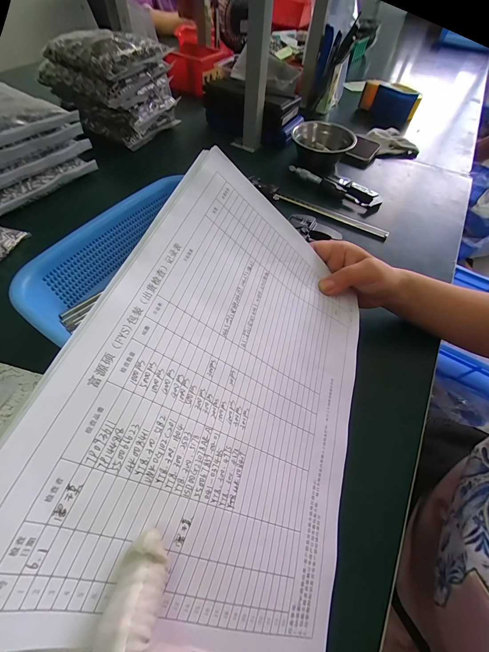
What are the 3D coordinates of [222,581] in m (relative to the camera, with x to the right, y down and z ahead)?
(-0.012, 0.137, 0.143)

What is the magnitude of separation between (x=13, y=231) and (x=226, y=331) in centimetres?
41.4

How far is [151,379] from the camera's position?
0.493ft

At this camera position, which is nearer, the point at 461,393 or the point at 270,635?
the point at 270,635

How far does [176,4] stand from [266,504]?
3.320ft

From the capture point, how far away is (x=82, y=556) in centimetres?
11.7

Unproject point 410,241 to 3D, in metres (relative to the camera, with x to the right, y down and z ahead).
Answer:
(0.277, -0.141, 0.447)

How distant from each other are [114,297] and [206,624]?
176 millimetres

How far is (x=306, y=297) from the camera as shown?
0.260 meters

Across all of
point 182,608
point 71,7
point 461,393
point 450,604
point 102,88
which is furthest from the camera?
point 71,7

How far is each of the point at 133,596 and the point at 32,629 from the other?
0.036 meters

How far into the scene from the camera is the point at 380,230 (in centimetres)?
44.5

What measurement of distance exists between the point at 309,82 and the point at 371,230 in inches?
17.73

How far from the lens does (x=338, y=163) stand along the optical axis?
0.555 meters

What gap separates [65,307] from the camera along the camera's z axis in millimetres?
329

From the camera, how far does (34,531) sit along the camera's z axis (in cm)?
10.9

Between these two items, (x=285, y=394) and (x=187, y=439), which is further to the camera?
(x=285, y=394)

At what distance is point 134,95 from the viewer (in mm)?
492

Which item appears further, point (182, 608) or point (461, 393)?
point (461, 393)

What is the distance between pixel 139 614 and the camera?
0.347 ft

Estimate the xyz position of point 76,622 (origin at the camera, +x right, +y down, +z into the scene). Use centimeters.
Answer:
(-6.9, 12.2, 11.0)

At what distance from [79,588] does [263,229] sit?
0.253 meters

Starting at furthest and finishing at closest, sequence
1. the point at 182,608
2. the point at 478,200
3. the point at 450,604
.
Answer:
1. the point at 478,200
2. the point at 450,604
3. the point at 182,608
